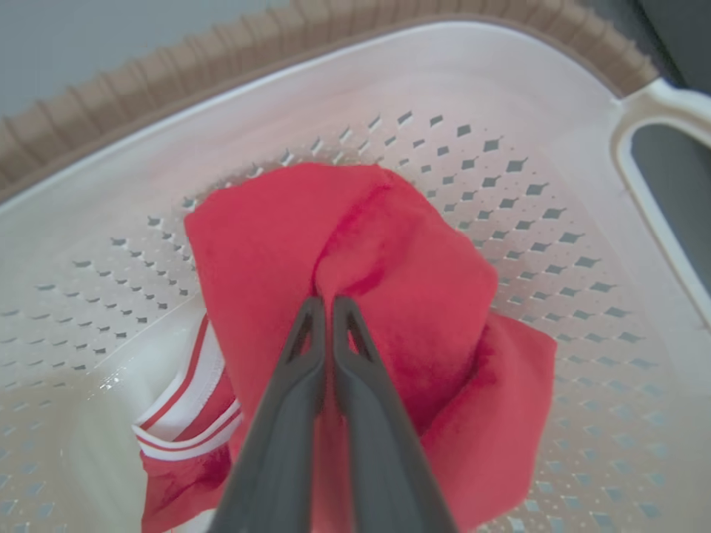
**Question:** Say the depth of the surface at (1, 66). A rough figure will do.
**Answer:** I'd estimate 17cm.

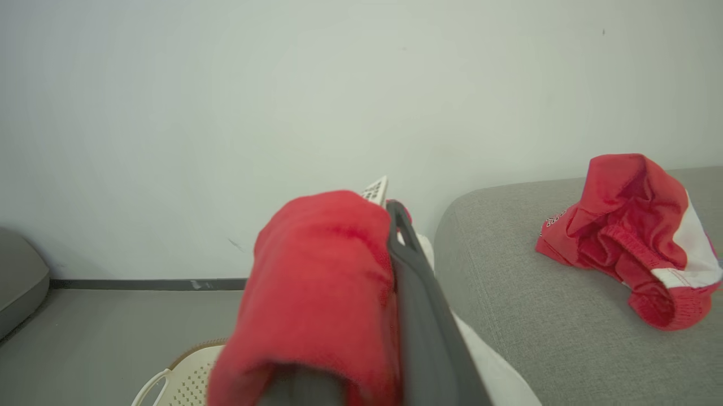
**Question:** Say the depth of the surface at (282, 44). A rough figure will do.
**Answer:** I'd estimate 49cm.

